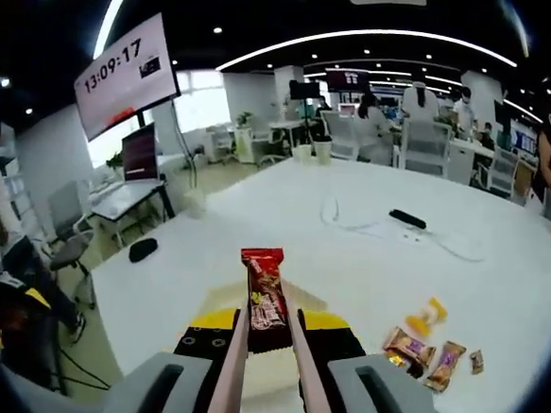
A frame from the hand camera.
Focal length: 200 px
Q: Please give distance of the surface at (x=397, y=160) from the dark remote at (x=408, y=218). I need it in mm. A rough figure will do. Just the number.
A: 1543
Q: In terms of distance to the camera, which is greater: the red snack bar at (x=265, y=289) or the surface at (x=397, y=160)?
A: surface at (x=397, y=160)
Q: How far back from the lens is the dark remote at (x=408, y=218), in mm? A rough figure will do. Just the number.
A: 453
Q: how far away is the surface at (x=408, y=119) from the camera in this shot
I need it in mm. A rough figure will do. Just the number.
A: 1270
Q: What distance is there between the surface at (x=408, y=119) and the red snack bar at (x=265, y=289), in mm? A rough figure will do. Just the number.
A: 1775
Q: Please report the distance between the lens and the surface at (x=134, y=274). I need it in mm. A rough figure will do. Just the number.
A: 393
